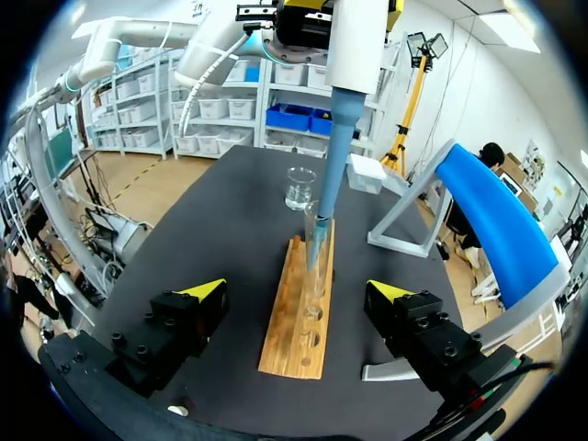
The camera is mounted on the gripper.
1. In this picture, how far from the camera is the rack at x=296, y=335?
That's 17.1cm.
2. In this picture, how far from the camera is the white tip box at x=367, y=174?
That's 53.4cm.
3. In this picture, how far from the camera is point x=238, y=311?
That's 25.7cm.
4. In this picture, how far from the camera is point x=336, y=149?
That's 9.8cm.
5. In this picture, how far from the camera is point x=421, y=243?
That's 42.9cm.
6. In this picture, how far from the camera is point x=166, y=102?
That's 186.8cm.
